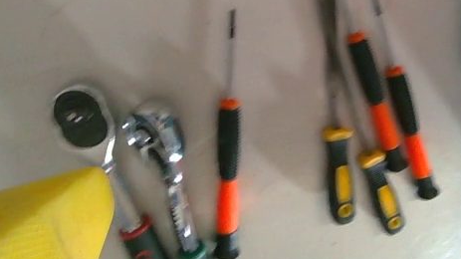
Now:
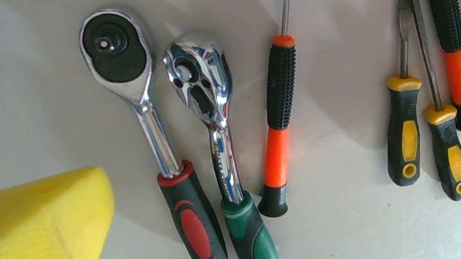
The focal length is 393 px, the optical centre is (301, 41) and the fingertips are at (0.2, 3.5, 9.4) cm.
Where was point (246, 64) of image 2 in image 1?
[197, 125]
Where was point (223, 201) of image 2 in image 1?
[180, 250]
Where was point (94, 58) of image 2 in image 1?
[63, 128]
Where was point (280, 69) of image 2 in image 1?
[228, 128]
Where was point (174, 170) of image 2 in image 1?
[135, 224]
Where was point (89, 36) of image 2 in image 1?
[58, 109]
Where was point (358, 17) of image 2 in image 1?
[294, 79]
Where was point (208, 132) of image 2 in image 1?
[165, 188]
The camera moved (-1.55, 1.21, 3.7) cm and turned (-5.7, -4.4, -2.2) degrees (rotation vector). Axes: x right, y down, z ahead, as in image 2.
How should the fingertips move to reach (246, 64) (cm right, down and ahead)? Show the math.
Same point in image 1: (197, 125)
Lens distortion: small
Corrected for the turn = (197, 125) rotated by (5.7, 4.4, 2.2) degrees = (228, 80)
Shift in x = 228 − 246 = -18 px
Pixels from centre = 228 − 301 = -73 px
Depth = (focal length × move right − pixels from centre × move ahead) ÷ shift = (393 × (-1.55) − (-73) × 3.7) ÷ (-18) = (-609.15 − (-270.1)) ÷ (-18) = -339.05 ÷ (-18) = 18.8 cm
Right of the camera = (x − centre x) × depth ÷ focal length = (246 − 301) × 18.8 ÷ 393 = -2.6 cm
Down from the camera = (y − centre y) × depth ÷ focal length = (64 − 41) × 18.8 ÷ 393 = 1.1 cm
From the fingertips = (right, down, depth) − fingertips = (-2.6, 1.1, 18.8) − (0.2, 3.5, 9.4) = (-2.8, -2.4, 9.4) cm
Would the fingertips close on that exact spot? no
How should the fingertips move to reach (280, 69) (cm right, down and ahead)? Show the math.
Same point in image 1: (228, 128)
Lens distortion: small
Corrected for the turn = (228, 128) rotated by (5.7, 4.4, 2.2) degrees = (257, 85)
Shift in x = 257 − 280 = -23 px
Pixels from centre = 257 − 301 = -44 px
Depth = (focal length × move right − pixels from centre × move ahead) ÷ shift = (393 × (-1.55) − (-44) × 3.7) ÷ (-23) = (-609.15 − (-162.8)) ÷ (-23) = -446.35 ÷ (-23) = 19.4 cm
Right of the camera = (x − centre x) × depth ÷ focal length = (280 − 301) × 19.4 ÷ 393 = -1.0 cm
Down from the camera = (y − centre y) × depth ÷ focal length = (69 − 41) × 19.4 ÷ 393 = 1.4 cm
From the fingertips = (right, down, depth) − fingertips = (-1.0, 1.4, 19.4) − (0.2, 3.5, 9.4) = (-1.2, -2.1, 10.0) cm
Would the fingertips close on that exact spot? no
